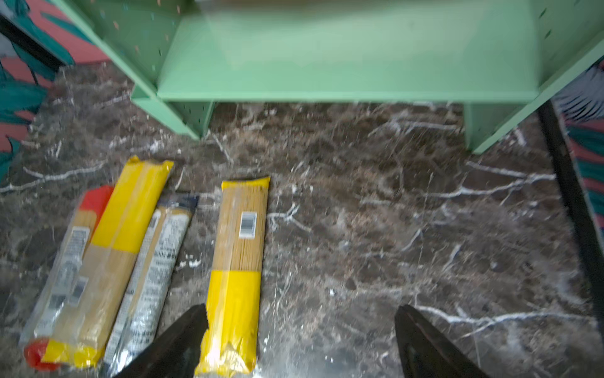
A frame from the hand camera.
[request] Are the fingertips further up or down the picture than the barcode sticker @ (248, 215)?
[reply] The fingertips are further down in the picture.
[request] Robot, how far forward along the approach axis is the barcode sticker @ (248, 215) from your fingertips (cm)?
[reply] Roughly 23.0 centimetres.
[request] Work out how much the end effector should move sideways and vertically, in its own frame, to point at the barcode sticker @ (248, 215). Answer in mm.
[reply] In the gripper's frame, pointing the fingers straight at the barcode sticker @ (248, 215) calls for a shift of 79 millimetres left and 94 millimetres down.
